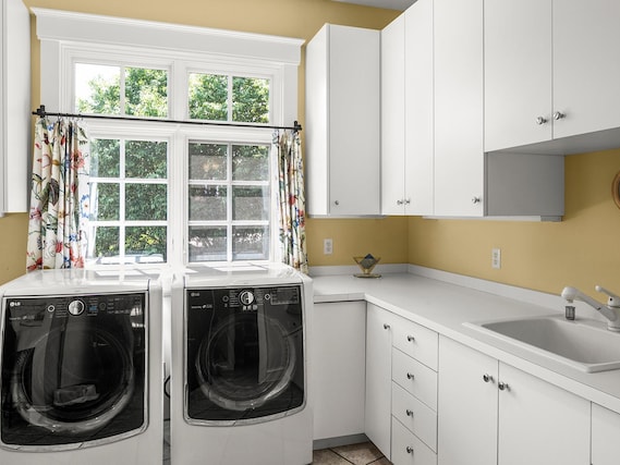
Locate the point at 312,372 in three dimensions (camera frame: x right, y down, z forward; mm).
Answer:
(12, 724, 2489)

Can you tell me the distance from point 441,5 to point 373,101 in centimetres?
78

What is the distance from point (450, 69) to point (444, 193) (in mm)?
597

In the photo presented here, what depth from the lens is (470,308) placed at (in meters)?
2.29

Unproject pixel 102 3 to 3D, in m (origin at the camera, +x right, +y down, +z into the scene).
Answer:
(-1.25, -1.39, 2.97)

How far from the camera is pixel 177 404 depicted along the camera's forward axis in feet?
7.59

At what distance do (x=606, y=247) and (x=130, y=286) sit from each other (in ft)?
6.86

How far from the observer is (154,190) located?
3.13m

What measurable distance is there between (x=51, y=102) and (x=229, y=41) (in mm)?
1138

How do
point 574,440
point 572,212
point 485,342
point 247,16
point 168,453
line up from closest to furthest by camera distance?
point 574,440
point 485,342
point 572,212
point 168,453
point 247,16

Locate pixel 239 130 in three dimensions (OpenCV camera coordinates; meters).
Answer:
(-0.47, -0.68, 3.24)

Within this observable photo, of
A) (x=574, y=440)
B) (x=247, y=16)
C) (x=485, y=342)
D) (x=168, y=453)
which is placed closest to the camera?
(x=574, y=440)

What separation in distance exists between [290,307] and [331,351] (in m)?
0.42

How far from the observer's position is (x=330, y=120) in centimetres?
300

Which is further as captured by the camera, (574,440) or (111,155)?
(111,155)

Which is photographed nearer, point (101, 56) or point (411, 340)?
point (411, 340)

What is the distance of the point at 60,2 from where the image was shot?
114 inches

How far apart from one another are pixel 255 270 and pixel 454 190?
116 cm

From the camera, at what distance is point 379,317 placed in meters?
2.57

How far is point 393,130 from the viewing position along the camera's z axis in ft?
9.56

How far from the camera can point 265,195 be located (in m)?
3.36

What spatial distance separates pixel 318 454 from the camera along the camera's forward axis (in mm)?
2701

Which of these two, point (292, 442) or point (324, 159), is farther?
point (324, 159)
